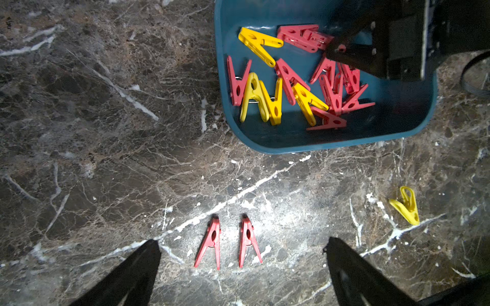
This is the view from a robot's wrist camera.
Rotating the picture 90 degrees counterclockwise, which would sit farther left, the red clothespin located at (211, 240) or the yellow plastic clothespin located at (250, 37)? The yellow plastic clothespin
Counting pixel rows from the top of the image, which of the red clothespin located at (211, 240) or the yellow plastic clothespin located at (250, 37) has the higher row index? The red clothespin
